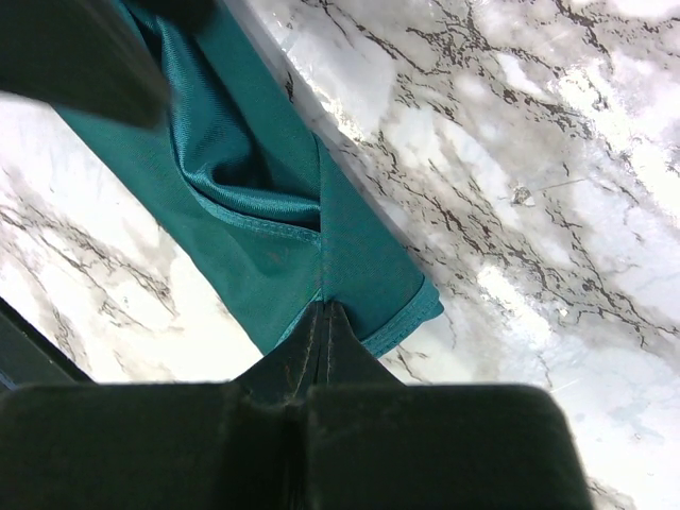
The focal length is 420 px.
If I'm looking through this camera, how far away is the point at (88, 236)? Roughly is fine. Write numbers in words.
Answer: Two hundred twenty-one millimetres.
the point at (585, 33) or the point at (218, 338) nearer to camera
Answer: The point at (585, 33).
Depth estimate for the point at (133, 275), please. Roughly is fine. Write numbers in words.
Answer: Two hundred twenty-three millimetres.
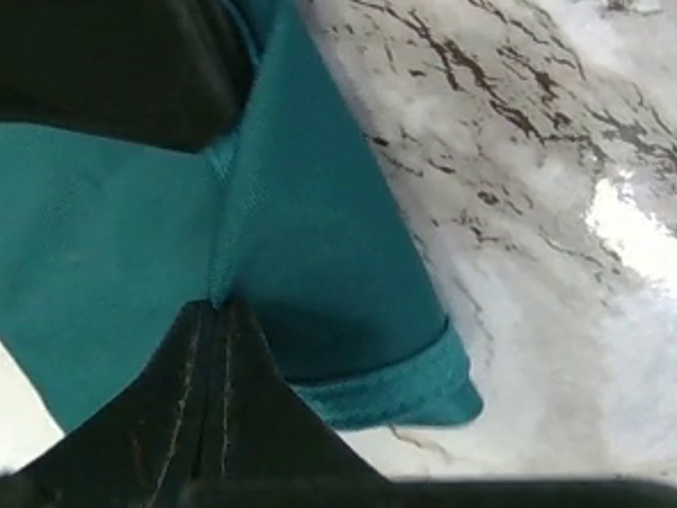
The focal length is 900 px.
If I'm looking through this camera, how far away is the point at (268, 104)? Roughly is fine. Write numbers in words.
Answer: One hundred thirty-three millimetres.
the point at (373, 442) or the point at (458, 99) nearer to camera
Answer: The point at (458, 99).
Depth estimate for the point at (319, 220), please. Roughly is fine. Write numbers in words.
Answer: One hundred forty millimetres.
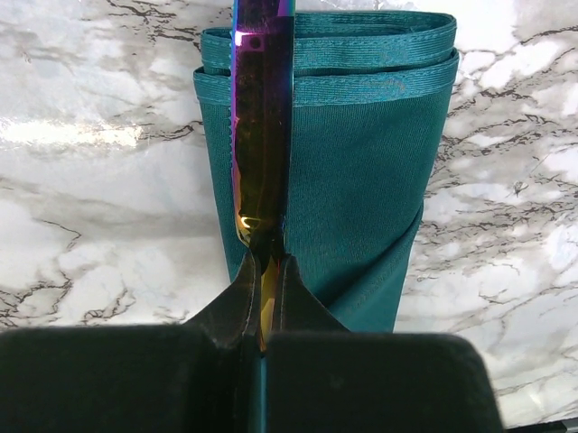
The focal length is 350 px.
If I'm looking through this camera, how far away is the point at (334, 18)? Roughly is fine. Write numbers in words.
Answer: One hundred seventeen millimetres.
the point at (547, 192) or the point at (517, 71) nearer to camera
Answer: The point at (517, 71).
Depth estimate for the point at (199, 157), please. Roughly is fine. Write numbers in words.
Answer: One hundred thirty-eight millimetres.
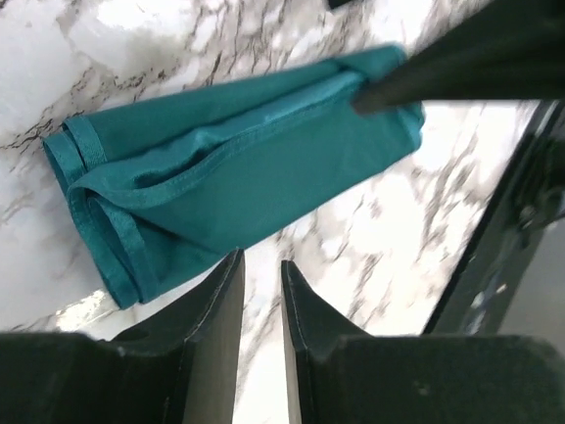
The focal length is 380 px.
If I'm looking through this camera, how far away is the point at (435, 52)? Roughly is fine. Write numbers in words.
Answer: One hundred eighteen millimetres.
the point at (400, 112) or the point at (105, 13) nearer to camera
Answer: The point at (105, 13).
Depth estimate for the point at (43, 289), please. Roughly is fine. Write numbers in words.
Answer: One hundred sixty-seven millimetres.
